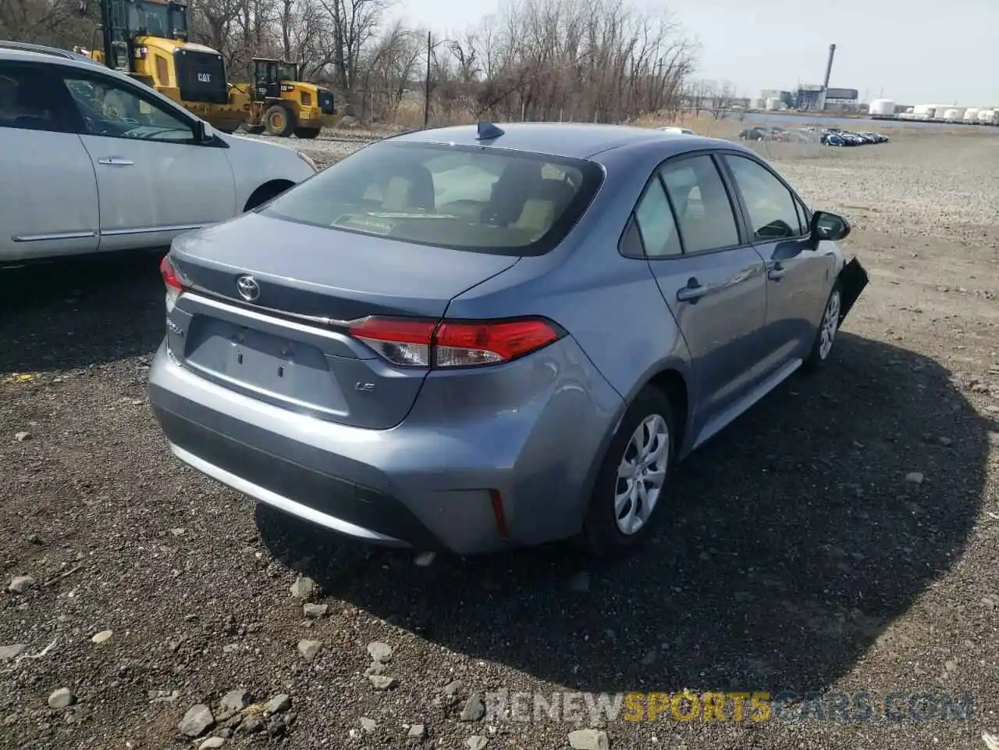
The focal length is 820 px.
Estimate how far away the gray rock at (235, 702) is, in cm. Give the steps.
Opposite edges: (219, 701), (250, 701)
Physical size ~ 9.3 cm
Apparent size = 250 - 219 = 31 px
Depth = focal length * physical size / apparent size = 820 * 9.3 / 31 = 246.0 cm
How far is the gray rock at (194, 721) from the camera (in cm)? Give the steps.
Opposite edges: (180, 733), (210, 709)
Physical size ~ 11.3 cm
Apparent size = sqrt((210 - 180)**2 + (733 - 709)**2) = 38 px
Depth = focal length * physical size / apparent size = 820 * 11.3 / 38 = 243.8 cm
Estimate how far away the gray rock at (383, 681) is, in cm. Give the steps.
Opposite edges: (368, 680), (396, 681)
Physical size ~ 8.7 cm
Apparent size = sqrt((396 - 368)**2 + (681 - 680)**2) = 28 px
Depth = focal length * physical size / apparent size = 820 * 8.7 / 28 = 254.8 cm
